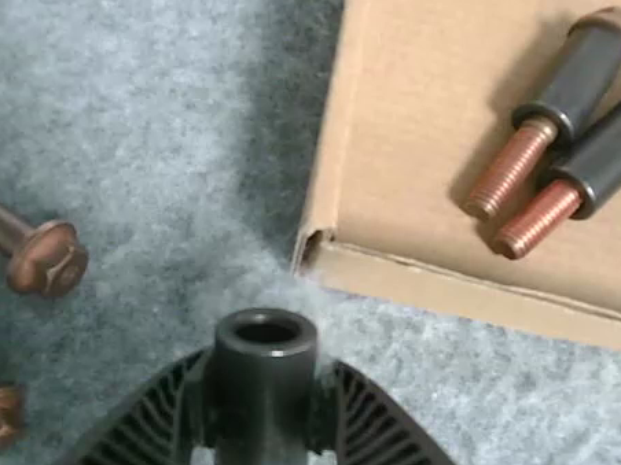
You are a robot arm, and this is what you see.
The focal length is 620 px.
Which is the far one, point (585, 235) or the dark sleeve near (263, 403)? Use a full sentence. In terms of distance to the camera, between point (585, 235) and the dark sleeve near (263, 403) the larger belongs to point (585, 235).
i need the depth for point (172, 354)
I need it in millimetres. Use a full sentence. The distance between the lens and point (172, 354) is 151 mm.
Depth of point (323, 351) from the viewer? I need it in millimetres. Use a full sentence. The distance from the camera to point (323, 351) is 156 mm.
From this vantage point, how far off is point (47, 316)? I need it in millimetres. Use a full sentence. The estimated depth of point (47, 316) from the camera is 150 mm.
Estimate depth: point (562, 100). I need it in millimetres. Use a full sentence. Measured from the camera, point (562, 100) is 169 mm away.
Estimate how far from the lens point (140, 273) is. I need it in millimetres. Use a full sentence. Seen from the camera, point (140, 273) lies at a depth of 156 mm.
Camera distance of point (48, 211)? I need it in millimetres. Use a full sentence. Relative to the camera, point (48, 211) sits at a depth of 158 mm.
